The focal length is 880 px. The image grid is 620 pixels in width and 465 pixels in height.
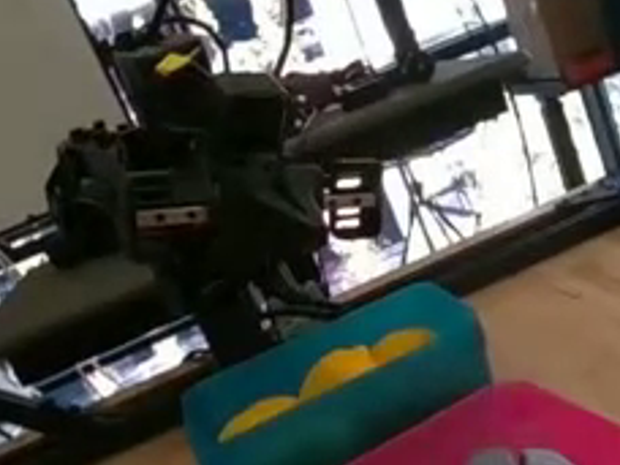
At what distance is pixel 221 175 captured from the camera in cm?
57.9

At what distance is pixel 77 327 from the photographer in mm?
1079

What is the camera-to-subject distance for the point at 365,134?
1087 mm

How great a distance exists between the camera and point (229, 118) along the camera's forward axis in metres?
0.60

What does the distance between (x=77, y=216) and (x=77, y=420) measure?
0.25m

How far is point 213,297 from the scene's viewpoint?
0.73 m

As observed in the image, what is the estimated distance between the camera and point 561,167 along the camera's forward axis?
107.72 inches

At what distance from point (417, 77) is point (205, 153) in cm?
63.4

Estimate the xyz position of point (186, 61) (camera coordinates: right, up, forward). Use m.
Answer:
(-0.078, 0.111, 0.618)

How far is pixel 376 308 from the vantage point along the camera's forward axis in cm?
61.9

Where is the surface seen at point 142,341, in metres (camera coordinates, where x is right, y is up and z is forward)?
(-0.196, -0.133, 1.092)

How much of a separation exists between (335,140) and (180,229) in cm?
53.4

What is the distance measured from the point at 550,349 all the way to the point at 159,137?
11.88 inches

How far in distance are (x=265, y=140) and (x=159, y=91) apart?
77 mm

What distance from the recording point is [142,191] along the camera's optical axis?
56.6cm

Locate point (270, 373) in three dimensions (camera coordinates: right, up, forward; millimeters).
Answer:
(-25, -98, 612)

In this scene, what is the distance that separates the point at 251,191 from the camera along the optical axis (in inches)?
22.21
